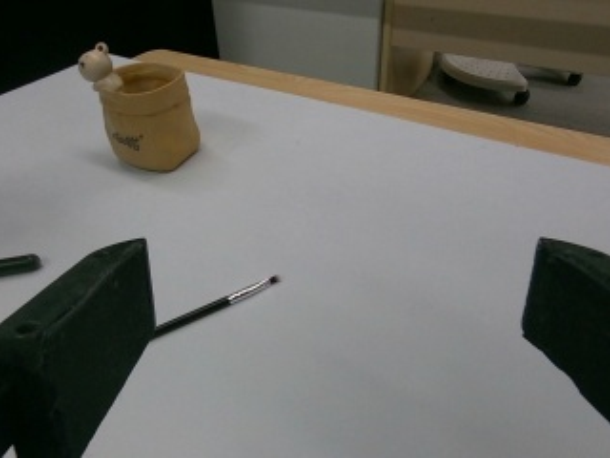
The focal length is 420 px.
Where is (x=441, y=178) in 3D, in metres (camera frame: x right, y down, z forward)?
(0.116, -0.043, 0.355)

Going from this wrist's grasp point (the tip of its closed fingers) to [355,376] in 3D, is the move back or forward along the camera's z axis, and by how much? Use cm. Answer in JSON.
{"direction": "forward", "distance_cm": 11.0}

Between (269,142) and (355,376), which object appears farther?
(269,142)

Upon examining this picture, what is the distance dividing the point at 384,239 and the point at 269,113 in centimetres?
23.1

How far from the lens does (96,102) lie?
50.7 centimetres

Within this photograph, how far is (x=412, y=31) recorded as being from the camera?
140.5cm

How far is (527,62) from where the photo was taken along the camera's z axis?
4.206 ft

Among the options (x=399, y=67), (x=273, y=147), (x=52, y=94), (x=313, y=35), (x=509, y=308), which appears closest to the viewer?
(x=509, y=308)

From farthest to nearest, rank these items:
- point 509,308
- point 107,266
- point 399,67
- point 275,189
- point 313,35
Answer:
point 399,67 → point 313,35 → point 275,189 → point 509,308 → point 107,266

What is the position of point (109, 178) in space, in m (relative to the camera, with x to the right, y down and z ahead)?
(-0.179, -0.046, 0.377)

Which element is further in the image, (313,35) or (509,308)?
(313,35)

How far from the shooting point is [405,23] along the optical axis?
4.593 ft

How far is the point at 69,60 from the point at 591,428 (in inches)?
52.35

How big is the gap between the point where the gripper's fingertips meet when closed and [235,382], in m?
0.142

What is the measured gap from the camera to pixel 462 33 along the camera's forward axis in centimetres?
133.0

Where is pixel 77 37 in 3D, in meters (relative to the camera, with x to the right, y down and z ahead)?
(-0.625, -0.526, 1.120)

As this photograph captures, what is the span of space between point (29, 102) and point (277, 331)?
19.14 inches

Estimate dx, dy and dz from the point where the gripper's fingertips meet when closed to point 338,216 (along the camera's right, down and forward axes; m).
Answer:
(0.018, -0.016, 0.211)

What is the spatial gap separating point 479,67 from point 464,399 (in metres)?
1.872

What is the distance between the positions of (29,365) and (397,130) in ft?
1.325

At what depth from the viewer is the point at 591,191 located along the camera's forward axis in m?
0.333

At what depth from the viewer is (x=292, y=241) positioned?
0.305 meters

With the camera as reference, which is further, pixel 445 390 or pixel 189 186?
pixel 189 186

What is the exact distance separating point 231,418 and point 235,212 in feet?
0.547

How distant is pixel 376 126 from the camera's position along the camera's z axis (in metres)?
0.428

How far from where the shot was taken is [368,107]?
19.77 inches

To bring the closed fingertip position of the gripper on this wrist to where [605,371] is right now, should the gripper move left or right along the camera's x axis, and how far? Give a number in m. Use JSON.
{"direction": "right", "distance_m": 0.046}
